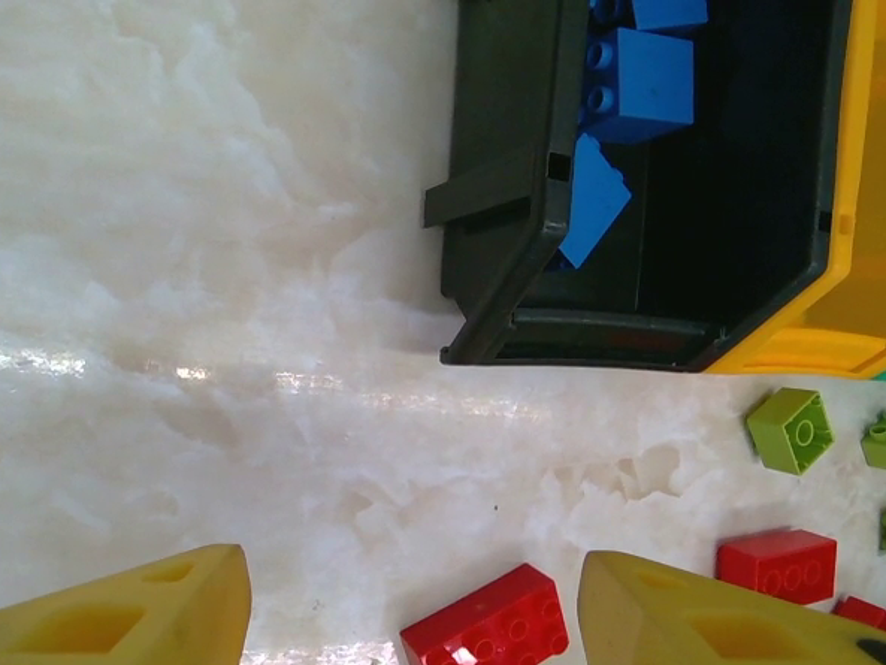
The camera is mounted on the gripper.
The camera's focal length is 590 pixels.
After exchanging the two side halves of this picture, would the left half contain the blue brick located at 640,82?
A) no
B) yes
B)

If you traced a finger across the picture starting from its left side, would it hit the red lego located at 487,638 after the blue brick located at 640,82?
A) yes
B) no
B)

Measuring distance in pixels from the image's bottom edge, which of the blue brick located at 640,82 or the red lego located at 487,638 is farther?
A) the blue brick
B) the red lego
A)

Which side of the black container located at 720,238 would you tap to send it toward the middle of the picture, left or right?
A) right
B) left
A)

